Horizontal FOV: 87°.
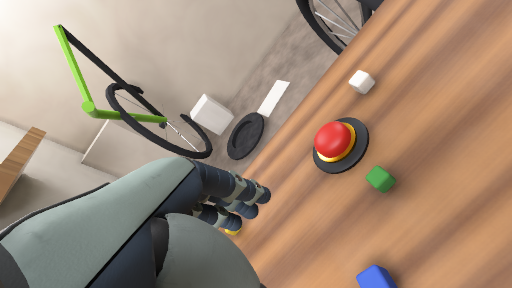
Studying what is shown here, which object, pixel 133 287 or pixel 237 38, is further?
pixel 237 38

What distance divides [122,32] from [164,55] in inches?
13.02

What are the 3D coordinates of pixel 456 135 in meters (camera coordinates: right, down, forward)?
(0.161, -0.007, 0.219)

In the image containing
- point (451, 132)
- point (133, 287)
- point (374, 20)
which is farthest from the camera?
point (374, 20)

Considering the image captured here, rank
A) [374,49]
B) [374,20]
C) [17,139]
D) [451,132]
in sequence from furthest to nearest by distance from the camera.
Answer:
[17,139] → [374,20] → [374,49] → [451,132]

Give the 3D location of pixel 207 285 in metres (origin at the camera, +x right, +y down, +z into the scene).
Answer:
(-0.013, 0.038, 0.074)

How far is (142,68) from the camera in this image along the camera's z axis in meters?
2.206

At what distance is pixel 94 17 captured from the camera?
6.383 ft

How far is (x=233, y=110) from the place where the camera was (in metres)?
2.462

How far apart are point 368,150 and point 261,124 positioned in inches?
65.72

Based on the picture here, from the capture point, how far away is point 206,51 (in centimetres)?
230.6

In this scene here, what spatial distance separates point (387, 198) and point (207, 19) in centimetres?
227.6

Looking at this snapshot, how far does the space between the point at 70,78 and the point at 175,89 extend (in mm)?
772

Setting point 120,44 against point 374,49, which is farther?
point 120,44

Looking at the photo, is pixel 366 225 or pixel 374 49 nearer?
pixel 366 225

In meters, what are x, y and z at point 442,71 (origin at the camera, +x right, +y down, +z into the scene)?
(0.173, -0.067, 0.253)

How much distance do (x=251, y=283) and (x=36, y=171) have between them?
93.38 inches

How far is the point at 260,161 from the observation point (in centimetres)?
39.8

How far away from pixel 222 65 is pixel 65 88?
1.240 m

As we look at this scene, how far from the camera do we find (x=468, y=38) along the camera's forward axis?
249mm

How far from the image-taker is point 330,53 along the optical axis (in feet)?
5.841

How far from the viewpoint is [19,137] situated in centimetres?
204.4

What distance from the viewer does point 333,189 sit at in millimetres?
282
